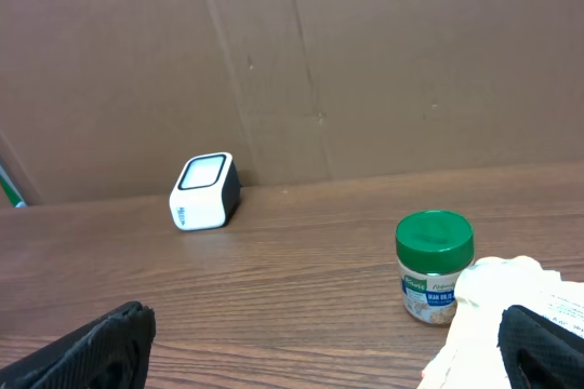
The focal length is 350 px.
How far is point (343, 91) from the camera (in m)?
0.588
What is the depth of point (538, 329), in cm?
7.8
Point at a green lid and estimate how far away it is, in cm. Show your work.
Location: (434, 231)
Edges: (396, 242), (473, 242)
Size in pixels = 473 − 396 = 77 px
True size ≈ 6.2 cm
Distance = focal length × true size ÷ size in pixels = 350 × 6.2 ÷ 77 = 28.2 cm
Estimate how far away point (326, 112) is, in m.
0.612
